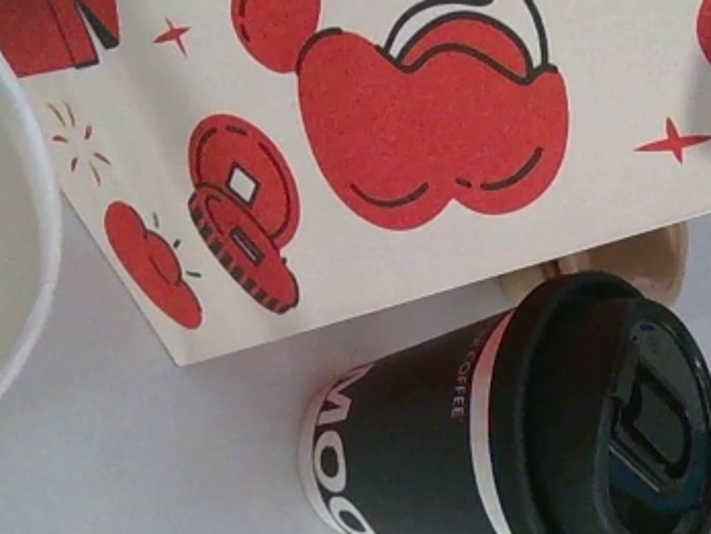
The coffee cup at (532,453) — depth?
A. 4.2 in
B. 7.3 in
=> B.
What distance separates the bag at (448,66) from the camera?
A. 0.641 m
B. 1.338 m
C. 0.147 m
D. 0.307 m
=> C.
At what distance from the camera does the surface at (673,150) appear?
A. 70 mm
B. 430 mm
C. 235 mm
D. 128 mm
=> D.
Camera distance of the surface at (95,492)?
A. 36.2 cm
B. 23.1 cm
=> B.
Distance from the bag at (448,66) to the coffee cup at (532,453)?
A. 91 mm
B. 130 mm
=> A.
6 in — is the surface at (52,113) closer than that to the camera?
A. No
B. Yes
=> A.
